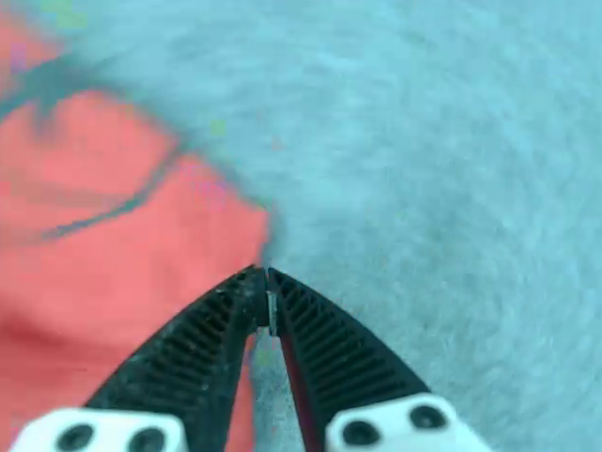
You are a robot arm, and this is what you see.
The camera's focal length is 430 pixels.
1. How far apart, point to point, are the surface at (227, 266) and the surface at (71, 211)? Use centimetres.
6.5 cm.
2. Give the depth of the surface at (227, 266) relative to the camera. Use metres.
0.188 m.
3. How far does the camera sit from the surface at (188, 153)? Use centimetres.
18.4 cm.
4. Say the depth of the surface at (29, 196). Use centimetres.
16.7 cm.
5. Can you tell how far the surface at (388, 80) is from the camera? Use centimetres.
20.9 cm.
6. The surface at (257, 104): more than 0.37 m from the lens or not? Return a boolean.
False
